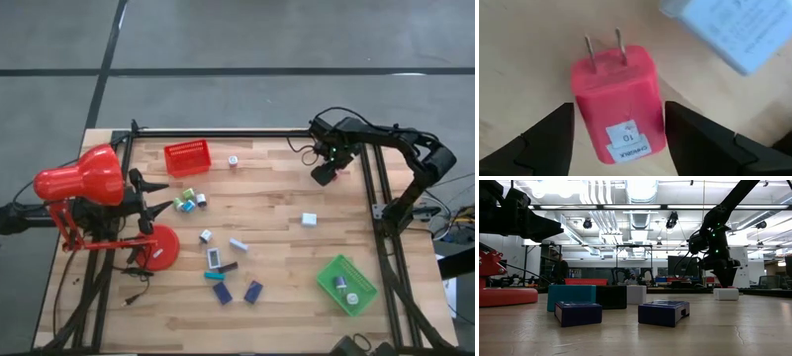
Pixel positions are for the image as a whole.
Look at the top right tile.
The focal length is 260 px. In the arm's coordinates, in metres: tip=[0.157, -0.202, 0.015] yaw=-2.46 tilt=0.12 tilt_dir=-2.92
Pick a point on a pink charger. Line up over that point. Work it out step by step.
Pink charger: pixel (614, 103)
Where the gripper would land: (624, 116)
Gap right in the image ≈ -0.005 m
Gap up in the image ≈ 0.009 m
Image right, in the arm's axes = (cos(yaw), sin(yaw)) = (cos(-2.46), sin(-2.46)) = (-0.777, -0.630)
Image up, in the arm's axes = (-sin(yaw), cos(yaw)) = (0.630, -0.777)
Move = gap right * image right + gap up * image up = -0.005 * (-0.777, -0.630) + 0.009 * (0.630, -0.777) = (0.010, -0.004) m
New position = tip + move = (0.157, -0.202) + (0.010, -0.004) = (0.167, -0.206) m
Distance to move = sqrt(0.010^2 + (-0.004)^2) = 0.011 m
Already lined up (within 0.02 m)? 0.011 < 0.02, so yes
